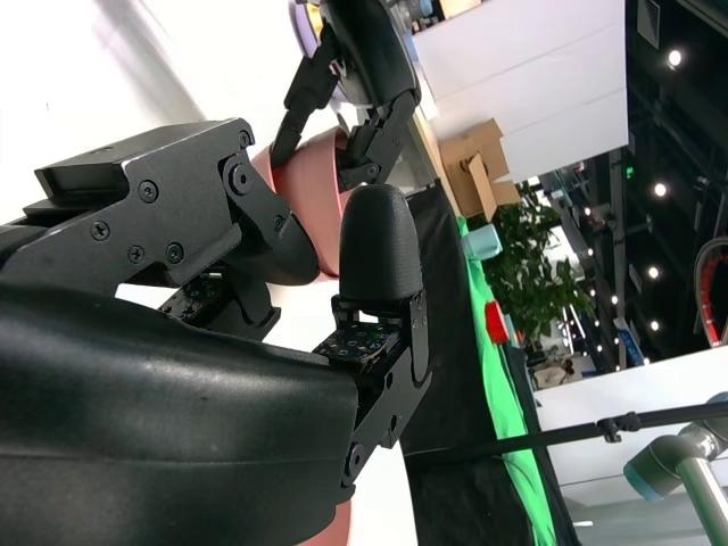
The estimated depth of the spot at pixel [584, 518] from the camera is 5.8ft.
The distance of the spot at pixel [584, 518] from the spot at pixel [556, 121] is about 6.0ft.
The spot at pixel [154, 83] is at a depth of 1.0ft.
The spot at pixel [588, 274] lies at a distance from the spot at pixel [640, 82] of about 5.6ft.
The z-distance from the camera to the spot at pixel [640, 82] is 11.9ft.
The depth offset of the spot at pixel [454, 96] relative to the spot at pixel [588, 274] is -7.1ft.
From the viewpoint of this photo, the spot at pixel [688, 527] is 5.6ft away.
